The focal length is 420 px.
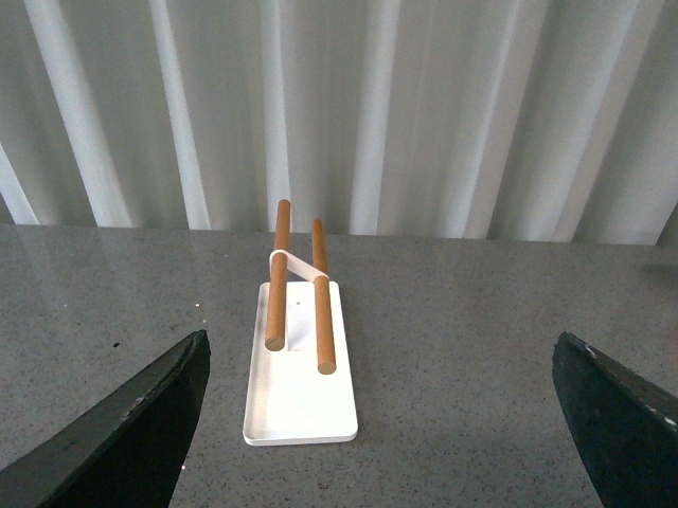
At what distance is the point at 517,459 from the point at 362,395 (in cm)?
15.4

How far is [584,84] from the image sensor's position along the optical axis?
606 mm

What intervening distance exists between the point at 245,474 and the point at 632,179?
29.38 inches

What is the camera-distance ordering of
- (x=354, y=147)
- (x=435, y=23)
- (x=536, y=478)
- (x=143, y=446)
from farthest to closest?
1. (x=354, y=147)
2. (x=435, y=23)
3. (x=536, y=478)
4. (x=143, y=446)

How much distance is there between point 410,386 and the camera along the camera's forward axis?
44.8cm

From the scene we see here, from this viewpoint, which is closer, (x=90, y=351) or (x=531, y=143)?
(x=90, y=351)

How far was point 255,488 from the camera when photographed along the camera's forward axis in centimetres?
34.7

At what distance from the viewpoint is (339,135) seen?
67.2 cm

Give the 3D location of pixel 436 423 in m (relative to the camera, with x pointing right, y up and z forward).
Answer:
(0.096, -0.158, 0.408)

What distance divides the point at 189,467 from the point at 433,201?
55.7 cm

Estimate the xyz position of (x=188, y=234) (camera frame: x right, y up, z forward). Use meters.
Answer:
(-0.258, 0.045, 0.725)

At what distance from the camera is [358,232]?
0.749m

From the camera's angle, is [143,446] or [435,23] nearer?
[143,446]

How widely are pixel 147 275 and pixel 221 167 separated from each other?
0.209 meters

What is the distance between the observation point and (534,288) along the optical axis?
0.622 m

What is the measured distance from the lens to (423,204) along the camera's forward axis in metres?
0.743

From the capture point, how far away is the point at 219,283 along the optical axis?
60.0cm

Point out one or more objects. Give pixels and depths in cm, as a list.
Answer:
- white rack (300, 370): 45.7 cm
